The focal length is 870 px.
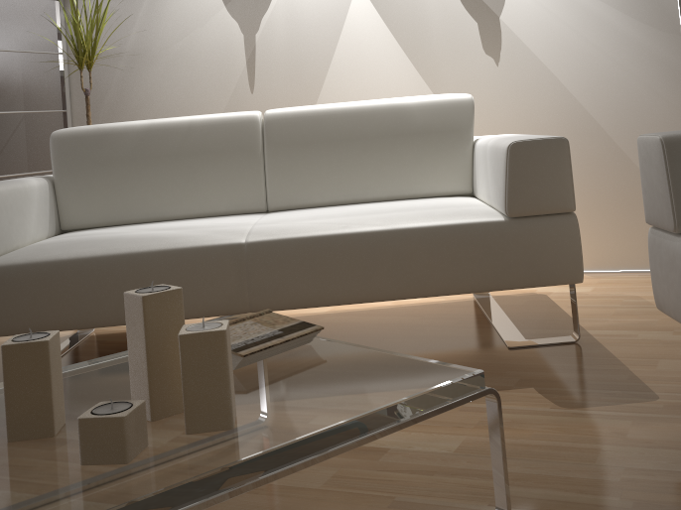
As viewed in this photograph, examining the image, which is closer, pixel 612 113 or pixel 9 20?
pixel 612 113

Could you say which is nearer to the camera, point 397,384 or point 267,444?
point 267,444

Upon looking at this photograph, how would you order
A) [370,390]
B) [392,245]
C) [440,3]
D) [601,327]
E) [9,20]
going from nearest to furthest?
[370,390] < [392,245] < [601,327] < [440,3] < [9,20]

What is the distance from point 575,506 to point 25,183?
194 centimetres

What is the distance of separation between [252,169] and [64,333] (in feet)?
3.21

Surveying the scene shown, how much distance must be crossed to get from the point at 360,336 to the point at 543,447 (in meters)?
1.09

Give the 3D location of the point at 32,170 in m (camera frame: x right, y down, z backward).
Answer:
(-1.64, -0.45, -4.68)

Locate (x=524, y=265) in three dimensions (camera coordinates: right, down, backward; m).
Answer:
(0.48, 0.03, -2.32)

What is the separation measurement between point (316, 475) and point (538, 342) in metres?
0.97

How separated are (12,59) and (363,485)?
374 cm

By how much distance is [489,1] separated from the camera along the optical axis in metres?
3.44

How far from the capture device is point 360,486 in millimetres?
1695

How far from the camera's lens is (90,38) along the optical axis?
3689 mm

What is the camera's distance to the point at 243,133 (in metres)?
2.94

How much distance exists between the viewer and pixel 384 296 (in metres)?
2.34

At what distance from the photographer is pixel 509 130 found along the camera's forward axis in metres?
3.51

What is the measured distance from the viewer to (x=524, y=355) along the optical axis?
2.42 m

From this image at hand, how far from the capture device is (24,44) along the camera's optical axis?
180 inches

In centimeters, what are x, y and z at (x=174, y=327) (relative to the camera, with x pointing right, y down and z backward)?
(-25, 10, -135)

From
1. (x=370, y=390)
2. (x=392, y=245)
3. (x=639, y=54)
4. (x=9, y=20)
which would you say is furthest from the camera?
(x=9, y=20)

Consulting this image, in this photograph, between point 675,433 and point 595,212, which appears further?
point 595,212

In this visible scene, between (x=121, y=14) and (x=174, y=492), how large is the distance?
3610 millimetres

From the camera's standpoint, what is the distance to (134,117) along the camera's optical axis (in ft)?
14.2
